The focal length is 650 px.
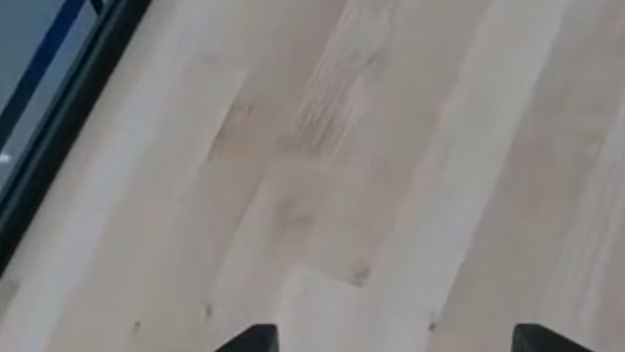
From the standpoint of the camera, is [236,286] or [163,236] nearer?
[236,286]

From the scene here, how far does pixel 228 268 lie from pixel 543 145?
0.663ft

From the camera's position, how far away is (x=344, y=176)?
40.3cm

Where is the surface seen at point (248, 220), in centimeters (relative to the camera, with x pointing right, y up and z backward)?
(-4.0, -2.9, -41.4)

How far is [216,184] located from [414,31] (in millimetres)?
162

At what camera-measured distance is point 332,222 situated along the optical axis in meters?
0.393

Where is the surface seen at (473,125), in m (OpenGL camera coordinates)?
(0.096, 0.029, -0.387)

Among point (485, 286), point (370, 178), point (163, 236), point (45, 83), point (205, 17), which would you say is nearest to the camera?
point (485, 286)

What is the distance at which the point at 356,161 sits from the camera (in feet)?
1.325

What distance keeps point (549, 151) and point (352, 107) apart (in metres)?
0.125

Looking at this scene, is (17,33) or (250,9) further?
(17,33)

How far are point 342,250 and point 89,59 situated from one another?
25.1cm

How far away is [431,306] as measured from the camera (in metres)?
0.352

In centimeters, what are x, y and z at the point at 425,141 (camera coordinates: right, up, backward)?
(6.8, 2.0, -39.4)

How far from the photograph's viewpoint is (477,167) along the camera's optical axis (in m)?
0.375

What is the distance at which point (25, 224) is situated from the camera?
1.551 ft

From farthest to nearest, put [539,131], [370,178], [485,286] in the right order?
[370,178] → [539,131] → [485,286]

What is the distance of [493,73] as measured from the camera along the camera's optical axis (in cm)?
39.6

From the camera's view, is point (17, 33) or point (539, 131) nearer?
point (539, 131)

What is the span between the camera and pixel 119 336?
412 mm

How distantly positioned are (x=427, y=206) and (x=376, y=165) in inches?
1.65

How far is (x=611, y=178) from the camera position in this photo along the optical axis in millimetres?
346

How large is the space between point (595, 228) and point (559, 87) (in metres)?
0.088
